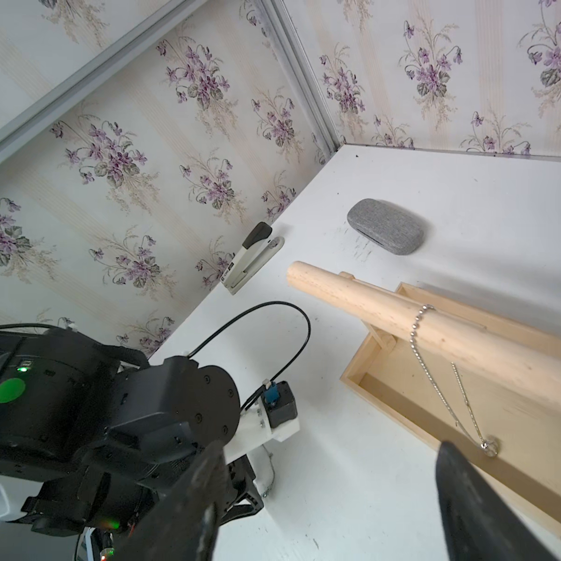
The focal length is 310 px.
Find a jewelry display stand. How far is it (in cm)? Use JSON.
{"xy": [559, 396], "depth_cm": 11.1}
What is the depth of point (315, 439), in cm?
40.1
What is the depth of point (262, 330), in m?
0.558
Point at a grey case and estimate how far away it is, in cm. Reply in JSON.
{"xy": [378, 219], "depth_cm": 53.3}
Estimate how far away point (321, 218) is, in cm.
67.7
